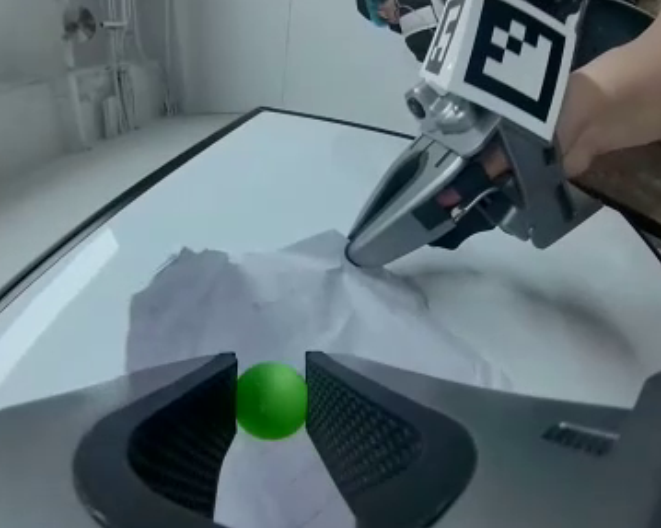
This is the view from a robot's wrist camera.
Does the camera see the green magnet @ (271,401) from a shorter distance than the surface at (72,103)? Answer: Yes
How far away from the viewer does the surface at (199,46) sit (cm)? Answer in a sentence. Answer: The surface at (199,46) appears at a camera distance of 158.6 cm.
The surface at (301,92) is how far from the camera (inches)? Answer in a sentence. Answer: Relative to the camera, the surface at (301,92) sits at a depth of 71.3 in.
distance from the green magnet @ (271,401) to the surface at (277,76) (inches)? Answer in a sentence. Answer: The straight-line distance between the green magnet @ (271,401) and the surface at (277,76) is 86.8 in.
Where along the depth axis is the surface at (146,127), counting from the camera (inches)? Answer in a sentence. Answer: Looking through the camera, the surface at (146,127) is about 61.4 in away.
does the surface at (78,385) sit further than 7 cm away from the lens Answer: Yes
